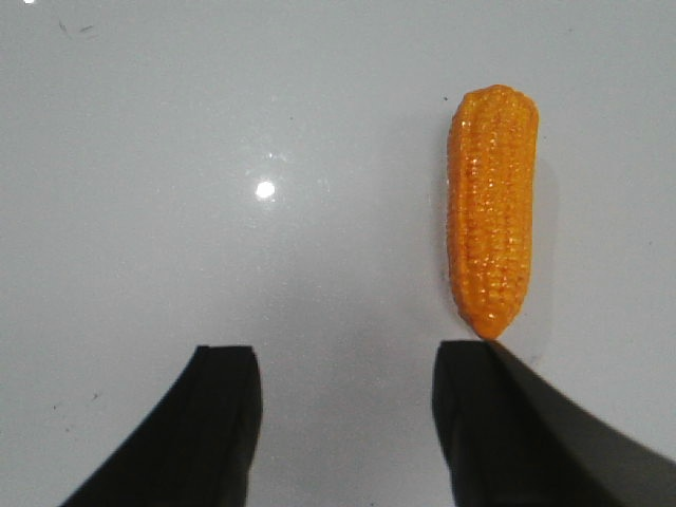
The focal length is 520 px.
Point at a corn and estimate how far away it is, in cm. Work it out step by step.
Location: (493, 129)
Edges: (448, 209), (532, 213)
Span in the image = √((532 - 448)² + (213 - 209)²) = 84 px
Physical span ≈ 4.1 cm
Distance from the camera = focal length · physical span / span in the image = 520 · 4.1 / 84 = 25.4 cm
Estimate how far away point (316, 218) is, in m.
0.31
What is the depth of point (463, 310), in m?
0.26
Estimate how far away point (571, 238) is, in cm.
28.7
